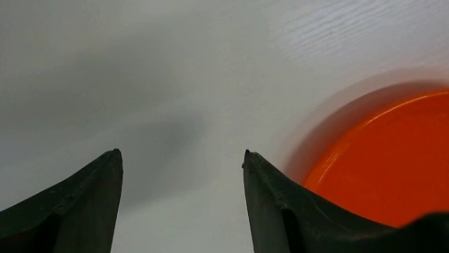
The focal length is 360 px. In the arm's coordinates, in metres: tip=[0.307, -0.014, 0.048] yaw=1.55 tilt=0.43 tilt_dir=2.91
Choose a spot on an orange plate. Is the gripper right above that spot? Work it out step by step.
Orange plate: at (414, 160)
Where the gripper would land: (176, 115)
Error right in the image ≈ 0.145 m
Error up in the image ≈ -0.040 m
Image right, in the arm's axes = (cos(yaw), sin(yaw)) = (cos(1.55), sin(1.55)) = (0.021, 1.000)
Image up, in the arm's axes = (-sin(yaw), cos(yaw)) = (-1.000, 0.021)
Move = error right × image right + error up × image up = 0.145 × (0.021, 1.000) + (-0.040) × (-1.000, 0.021) = (0.043, 0.144) m
Goal = tip + move = (0.307, -0.014) + (0.043, 0.144) = (0.350, 0.130) m
Distance to move = √(0.043² + 0.144²) = 0.150 m
Lined up (within 0.02 m)? 0.150 ≥ 0.02, so no
